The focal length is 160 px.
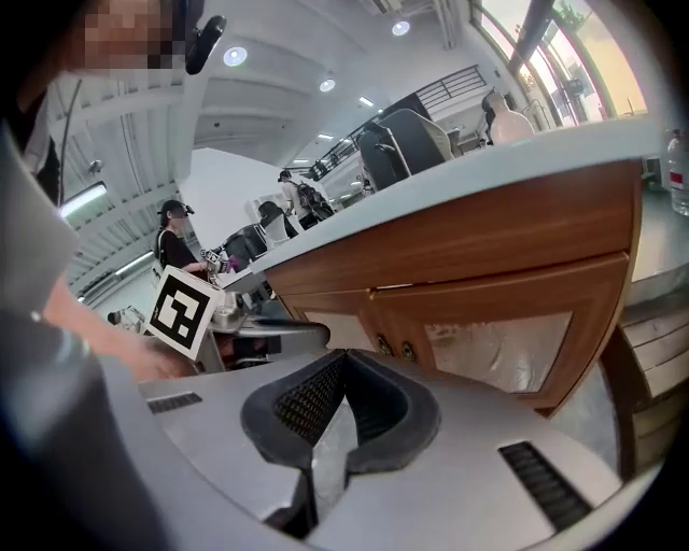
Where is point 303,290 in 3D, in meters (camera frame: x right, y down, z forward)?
(-0.081, 0.041, 0.304)

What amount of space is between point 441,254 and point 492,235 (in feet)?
0.15

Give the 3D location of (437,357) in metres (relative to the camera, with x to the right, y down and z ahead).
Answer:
(0.132, 0.127, 0.195)

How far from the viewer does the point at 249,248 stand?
2088 millimetres

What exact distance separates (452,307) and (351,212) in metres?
0.14

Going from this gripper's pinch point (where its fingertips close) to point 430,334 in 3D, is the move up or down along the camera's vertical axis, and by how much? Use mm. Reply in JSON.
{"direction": "down", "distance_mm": 30}

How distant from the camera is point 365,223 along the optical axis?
145mm

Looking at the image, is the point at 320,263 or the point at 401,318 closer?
the point at 401,318

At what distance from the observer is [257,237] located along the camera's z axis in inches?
87.12

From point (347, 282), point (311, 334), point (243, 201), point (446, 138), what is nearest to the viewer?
point (311, 334)

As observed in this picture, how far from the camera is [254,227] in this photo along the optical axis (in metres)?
2.20

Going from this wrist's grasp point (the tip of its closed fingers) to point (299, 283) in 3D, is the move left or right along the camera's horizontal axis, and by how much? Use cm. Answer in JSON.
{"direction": "left", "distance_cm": 7.9}

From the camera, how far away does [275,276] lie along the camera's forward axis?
0.35m

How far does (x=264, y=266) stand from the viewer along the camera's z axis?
31.6cm

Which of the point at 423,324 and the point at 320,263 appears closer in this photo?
the point at 423,324

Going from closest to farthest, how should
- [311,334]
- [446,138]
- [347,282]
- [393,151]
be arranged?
[311,334] → [347,282] → [393,151] → [446,138]

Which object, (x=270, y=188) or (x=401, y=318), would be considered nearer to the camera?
(x=401, y=318)

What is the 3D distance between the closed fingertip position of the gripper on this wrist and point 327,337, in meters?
0.09

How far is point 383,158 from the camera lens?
685 millimetres

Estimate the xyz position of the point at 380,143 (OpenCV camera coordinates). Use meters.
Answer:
(0.093, -0.330, 0.359)

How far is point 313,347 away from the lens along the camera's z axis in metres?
0.17

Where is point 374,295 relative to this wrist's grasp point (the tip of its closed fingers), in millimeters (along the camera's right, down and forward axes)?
(44, -19, 98)

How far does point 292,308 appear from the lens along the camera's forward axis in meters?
0.38

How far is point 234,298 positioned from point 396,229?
0.20 metres

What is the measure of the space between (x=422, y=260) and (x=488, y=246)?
0.06 meters

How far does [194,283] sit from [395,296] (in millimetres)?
211

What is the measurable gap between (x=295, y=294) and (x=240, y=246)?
2216 millimetres
